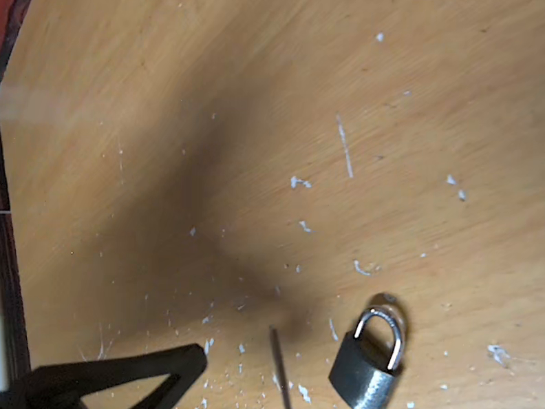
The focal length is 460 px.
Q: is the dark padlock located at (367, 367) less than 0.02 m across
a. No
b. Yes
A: a
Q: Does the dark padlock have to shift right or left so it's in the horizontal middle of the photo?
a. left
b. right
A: a
